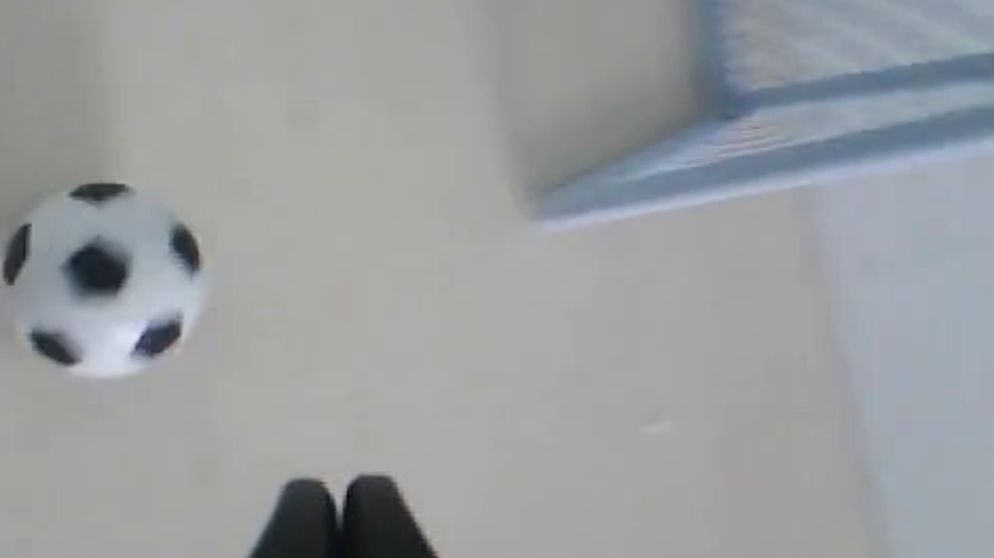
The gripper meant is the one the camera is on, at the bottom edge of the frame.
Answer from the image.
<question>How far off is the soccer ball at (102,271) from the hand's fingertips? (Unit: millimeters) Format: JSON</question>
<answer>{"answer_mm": 90}</answer>
